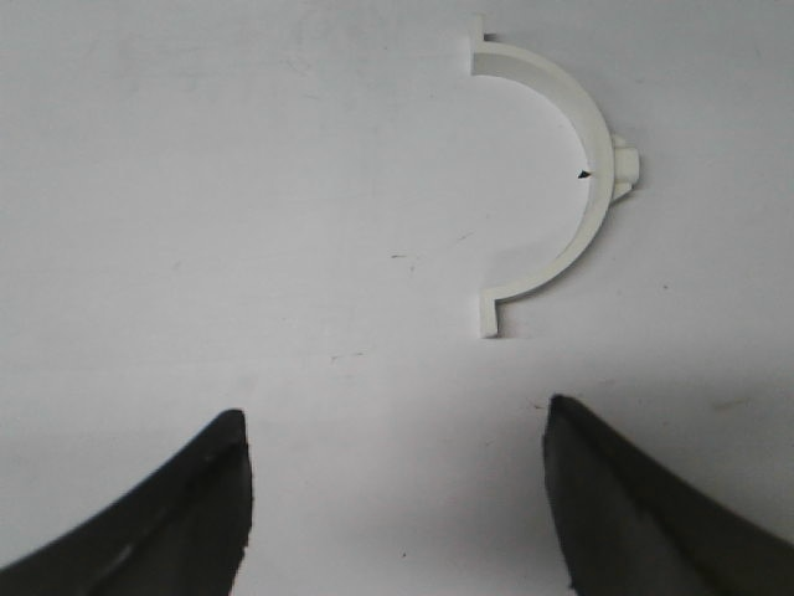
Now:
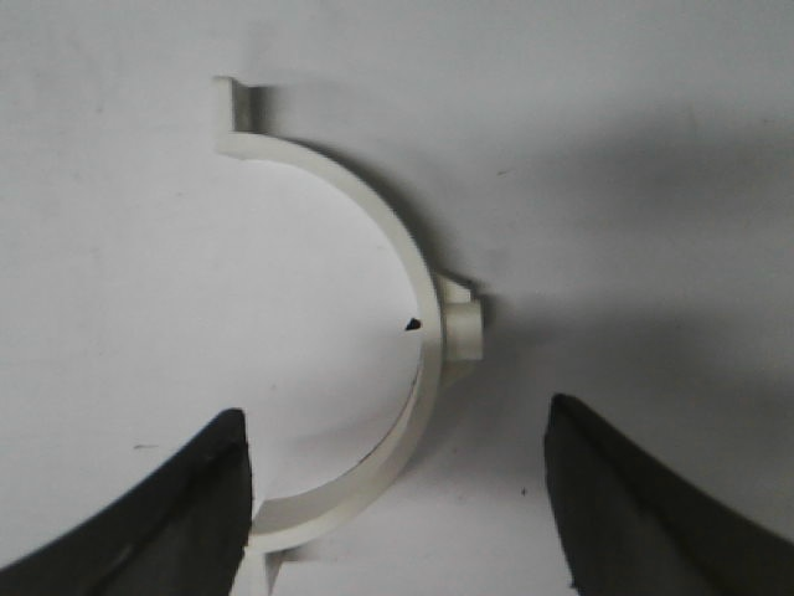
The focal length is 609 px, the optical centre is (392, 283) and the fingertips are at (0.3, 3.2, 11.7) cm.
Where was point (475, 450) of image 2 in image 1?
[628, 257]
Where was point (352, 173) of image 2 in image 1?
[558, 66]
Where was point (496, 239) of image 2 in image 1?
[640, 119]
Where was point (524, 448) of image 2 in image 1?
[663, 255]
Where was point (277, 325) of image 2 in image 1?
[491, 177]
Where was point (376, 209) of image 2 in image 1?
[570, 87]
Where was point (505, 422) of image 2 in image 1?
[650, 238]
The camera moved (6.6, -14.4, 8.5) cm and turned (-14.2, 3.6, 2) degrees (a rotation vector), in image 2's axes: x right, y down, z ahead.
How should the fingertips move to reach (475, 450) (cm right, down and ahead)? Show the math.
In image 1: (628, 257)
Lens distortion: small
With the camera's turn undone = (628, 257) rotated by (14.2, -3.6, -2) degrees = (590, 95)
Disparity in y = 95 - 450 = -355 px
Pixels from centre = 95 - 283 = -188 px
Depth = (focal length * move down - pixels from centre * move ahead) / disparity = (609 * (-14.4) - (-188) * 8.5) / (-355) = (-8769.6 - (-1598)) / (-355) = -7171.6 / (-355) = 20.2 cm
Right of the camera = (x - centre x) * depth / focal length = (475 - 392) * 20.2 / 609 = 2.8 cm
Down from the camera = (y - centre y) * depth / focal length = (450 - 283) * 20.2 / 609 = 5.5 cm
Offset = (right, down, depth) - fingertips = (2.8, 5.5, 20.2) - (0.3, 3.2, 11.7) = (2.5, 2.3, 8.5) cm
Between the fingers? no
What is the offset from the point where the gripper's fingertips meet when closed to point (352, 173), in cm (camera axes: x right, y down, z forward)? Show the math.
In image 1: (558, 66)
Lens distortion: small
With the camera's turn undone = (558, 66) rotated by (14.2, -3.6, -2) degrees = (525, -126)
Disparity in y = -126 - 173 = -299 px
Pixels from centre = -126 - 283 = -409 px
Depth = (focal length * move down - pixels from centre * move ahead) / disparity = (609 * (-14.4) - (-409) * 8.5) / (-299) = (-8769.6 - (-3476.5)) / (-299) = -5293.1 / (-299) = 17.7 cm
Right of the camera = (x - centre x) * depth / focal length = (352 - 392) * 17.7 / 609 = -1.2 cm
Down from the camera = (y - centre y) * depth / focal length = (173 - 283) * 17.7 / 609 = -3.2 cm
Offset = (right, down, depth) - fingertips = (-1.2, -3.2, 17.7) - (0.3, 3.2, 11.7) = (-1.5, -6.4, 6.0) cm
Between the fingers? no
